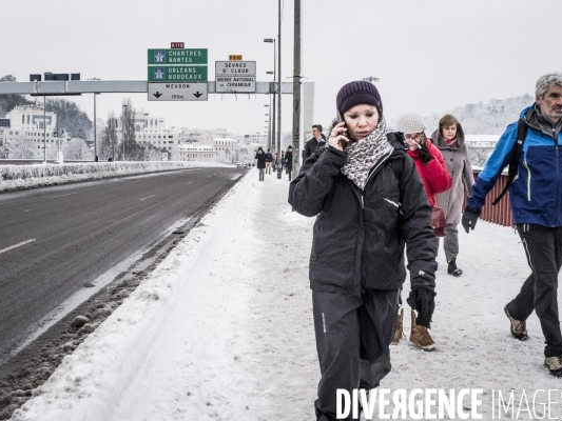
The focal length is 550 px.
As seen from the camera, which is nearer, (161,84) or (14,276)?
(14,276)

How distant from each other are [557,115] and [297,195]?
228cm

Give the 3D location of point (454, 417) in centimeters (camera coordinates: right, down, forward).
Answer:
(106, 126, 333)

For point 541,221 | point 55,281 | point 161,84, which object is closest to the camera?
point 541,221

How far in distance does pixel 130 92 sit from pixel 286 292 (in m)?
30.6

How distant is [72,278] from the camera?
21.7ft

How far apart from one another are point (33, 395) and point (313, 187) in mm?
2072

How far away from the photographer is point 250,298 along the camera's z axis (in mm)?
5924

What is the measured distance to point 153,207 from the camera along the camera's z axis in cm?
1499

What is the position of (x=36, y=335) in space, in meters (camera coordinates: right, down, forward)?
(-2.03, 1.04, 4.61)

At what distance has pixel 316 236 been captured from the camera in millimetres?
2889

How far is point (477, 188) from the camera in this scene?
172 inches

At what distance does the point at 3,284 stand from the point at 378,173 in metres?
5.13

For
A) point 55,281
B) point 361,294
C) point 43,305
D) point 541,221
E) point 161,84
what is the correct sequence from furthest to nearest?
point 161,84
point 55,281
point 43,305
point 541,221
point 361,294

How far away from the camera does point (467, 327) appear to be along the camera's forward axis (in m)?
5.01

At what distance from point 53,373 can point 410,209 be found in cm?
251

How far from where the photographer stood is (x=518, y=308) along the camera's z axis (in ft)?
15.1

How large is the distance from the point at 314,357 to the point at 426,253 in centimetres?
182

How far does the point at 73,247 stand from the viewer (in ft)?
28.2

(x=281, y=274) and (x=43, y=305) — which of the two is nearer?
(x=43, y=305)

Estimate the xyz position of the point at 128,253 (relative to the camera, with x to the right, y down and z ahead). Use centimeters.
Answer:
(-229, 64, 829)

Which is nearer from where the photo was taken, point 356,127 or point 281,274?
point 356,127

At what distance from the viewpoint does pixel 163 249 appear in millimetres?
8593
